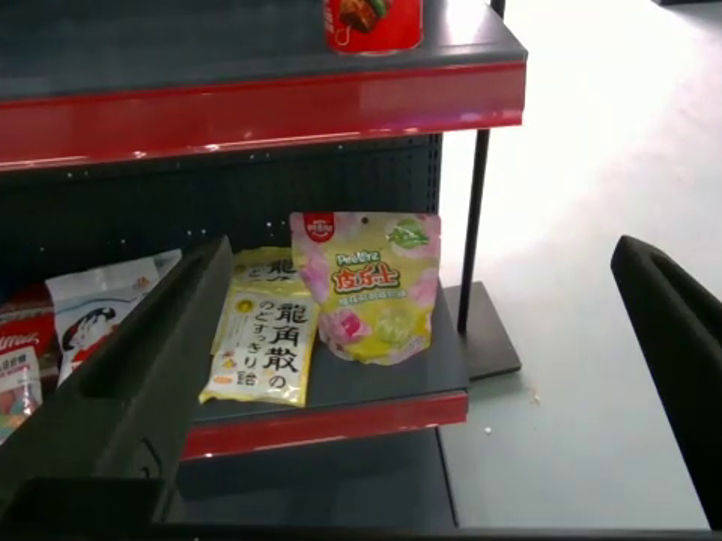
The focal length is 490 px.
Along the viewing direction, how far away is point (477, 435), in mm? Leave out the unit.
1114

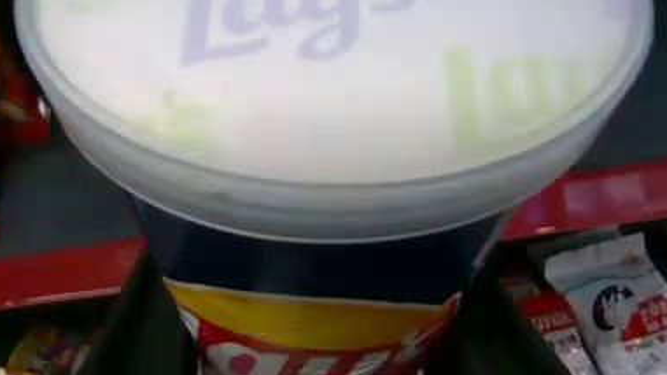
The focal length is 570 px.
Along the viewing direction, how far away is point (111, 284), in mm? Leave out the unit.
418

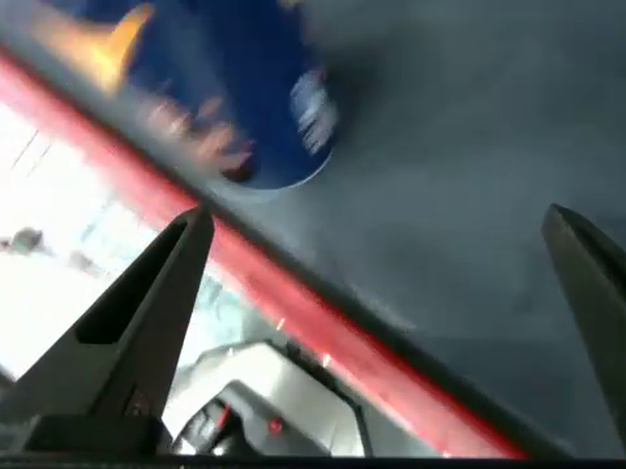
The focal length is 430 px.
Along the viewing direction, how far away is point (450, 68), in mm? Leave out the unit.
185

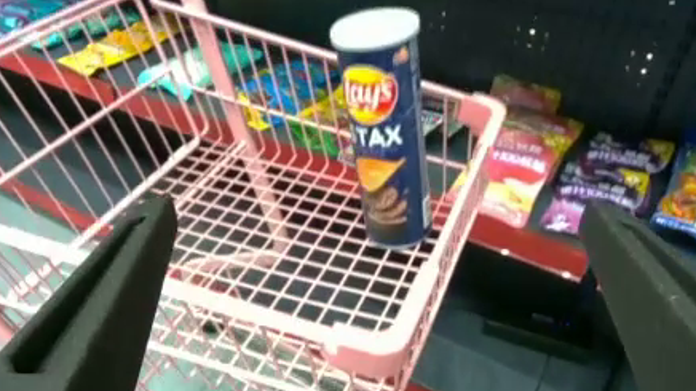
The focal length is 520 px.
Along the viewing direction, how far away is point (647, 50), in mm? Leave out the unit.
761

